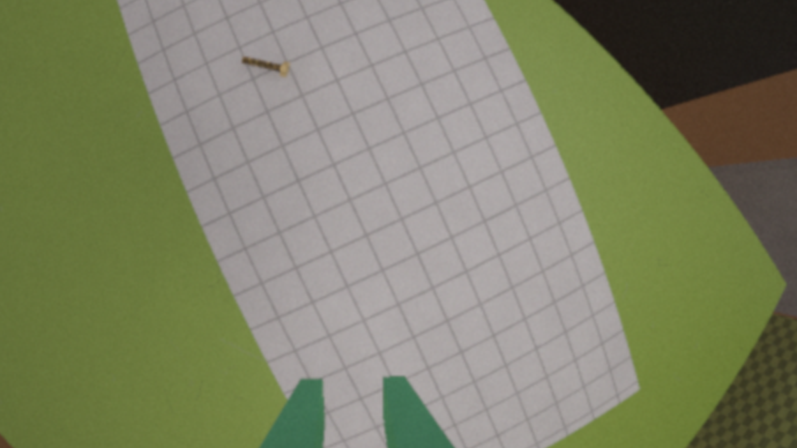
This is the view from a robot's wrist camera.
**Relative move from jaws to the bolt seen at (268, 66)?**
1.9 in left, then 5.1 in up, then 5.8 in forward

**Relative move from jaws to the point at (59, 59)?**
7.8 in left, then 5.8 in up, then 6.0 in forward

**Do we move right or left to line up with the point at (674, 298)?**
right

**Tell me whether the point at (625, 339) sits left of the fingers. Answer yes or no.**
no

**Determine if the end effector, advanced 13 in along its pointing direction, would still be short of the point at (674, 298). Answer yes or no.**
no

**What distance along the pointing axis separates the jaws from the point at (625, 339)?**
5.9 in

